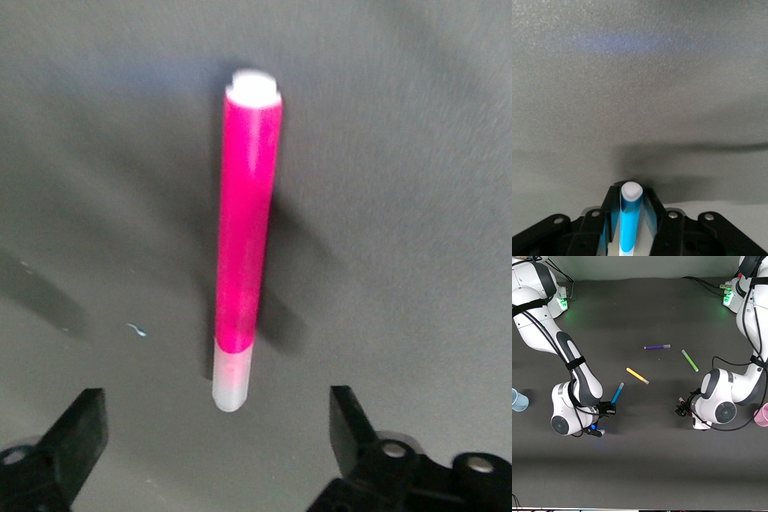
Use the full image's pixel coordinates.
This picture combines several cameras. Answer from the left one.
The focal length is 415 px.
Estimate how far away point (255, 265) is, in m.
0.14
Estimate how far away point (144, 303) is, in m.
0.16
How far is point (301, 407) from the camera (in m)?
0.19
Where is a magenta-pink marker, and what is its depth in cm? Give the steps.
Position in the image: (248, 235)
Edges: (217, 240), (265, 242)
Apparent size = √((265 - 217)² + (242 - 240)²) = 48 px
Real size ≈ 1.5 cm
Distance = focal length × real size / apparent size = 415 × 1.5 / 48 = 13.0 cm
